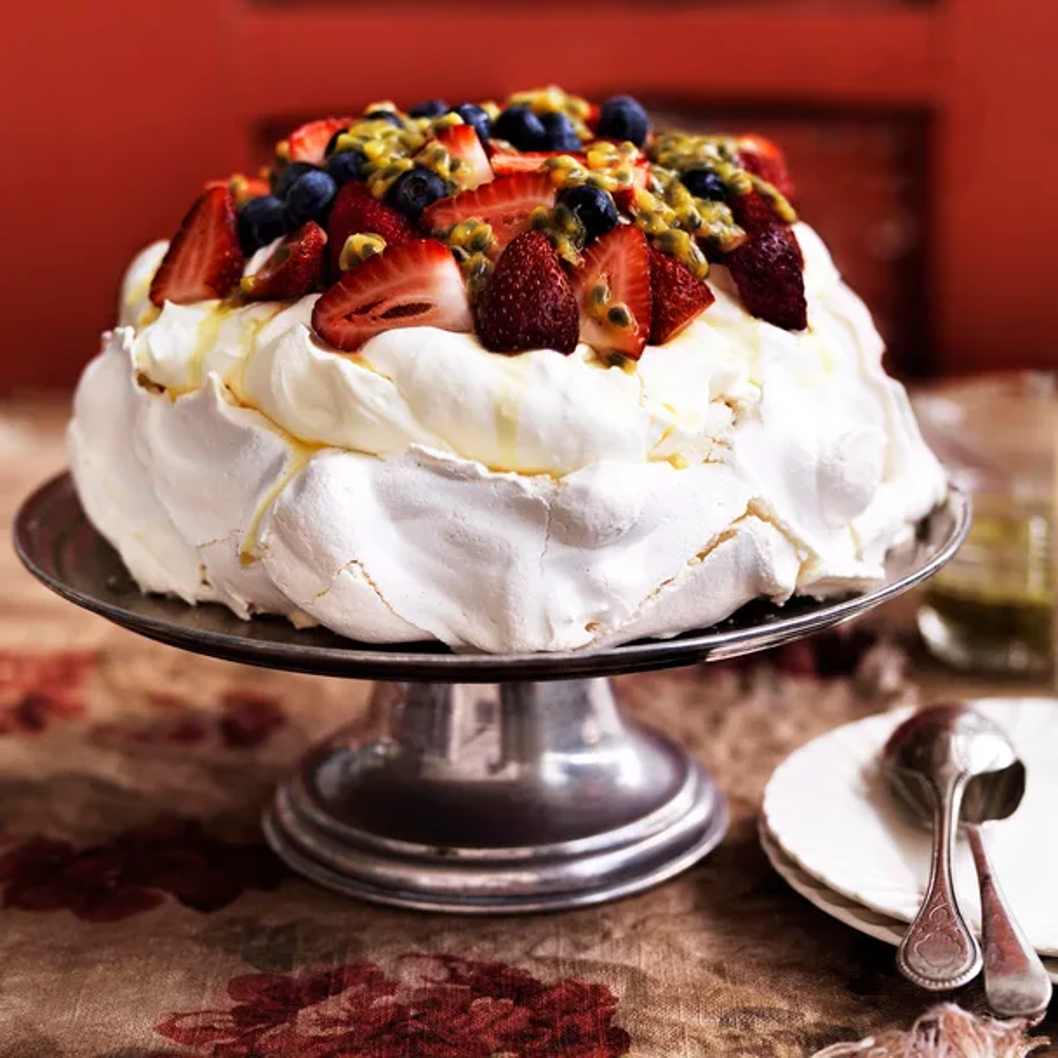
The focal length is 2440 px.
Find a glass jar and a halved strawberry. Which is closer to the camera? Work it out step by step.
Glass jar: pixel (1004, 522), depth ≈ 94.9 cm
Halved strawberry: pixel (394, 296), depth ≈ 70.2 cm
Compare the depths: 70.2 < 94.9
Closer: halved strawberry
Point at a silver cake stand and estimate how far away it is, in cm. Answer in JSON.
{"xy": [474, 740], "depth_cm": 77.9}
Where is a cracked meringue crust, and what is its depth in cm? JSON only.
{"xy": [500, 468], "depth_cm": 69.2}
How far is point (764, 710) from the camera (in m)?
0.907
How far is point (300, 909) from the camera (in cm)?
75.6
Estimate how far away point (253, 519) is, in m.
0.706
